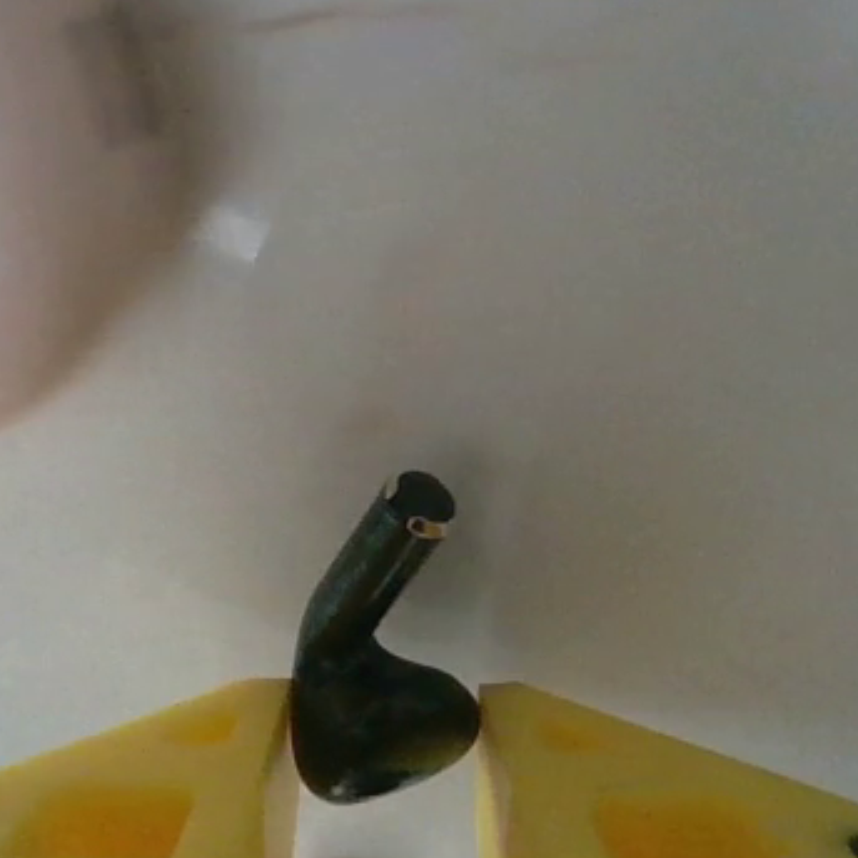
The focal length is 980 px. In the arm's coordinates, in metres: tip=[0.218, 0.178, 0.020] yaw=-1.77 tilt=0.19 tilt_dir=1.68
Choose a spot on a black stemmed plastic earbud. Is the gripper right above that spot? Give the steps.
Black stemmed plastic earbud: at (382, 719)
Going straight down, the gripper lands at: (388, 726)
Error right in the image: about 0.001 m
Error up in the image: about 0.007 m
Image right, in the arm's axes = (cos(yaw), sin(yaw)) = (cos(-1.77), sin(-1.77)) = (-0.198, -0.980)
Image up, in the arm's axes = (-sin(yaw), cos(yaw)) = (0.980, -0.198)
Move = error right * image right + error up * image up = 0.001 * (-0.198, -0.980) + 0.007 * (0.980, -0.198) = (0.007, -0.002) m
Target = tip + move = (0.218, 0.178) + (0.007, -0.002) = (0.225, 0.176) m
Distance to move = sqrt(0.007^2 + (-0.002)^2) = 0.007 m
Lined up (within 0.02 m)? 0.007 < 0.02, so yes
